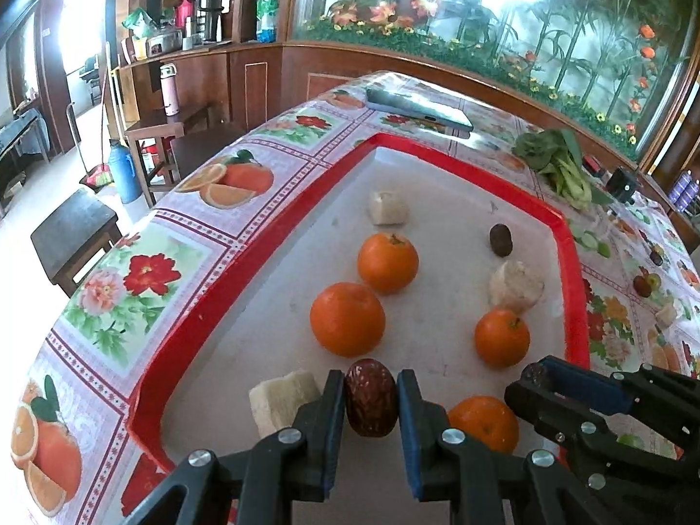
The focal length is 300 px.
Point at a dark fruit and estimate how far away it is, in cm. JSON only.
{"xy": [369, 384], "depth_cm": 10.9}
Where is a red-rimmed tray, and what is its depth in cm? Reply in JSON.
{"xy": [447, 225], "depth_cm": 22.6}
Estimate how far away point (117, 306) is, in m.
0.132
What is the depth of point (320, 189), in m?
0.196
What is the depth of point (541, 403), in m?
0.112
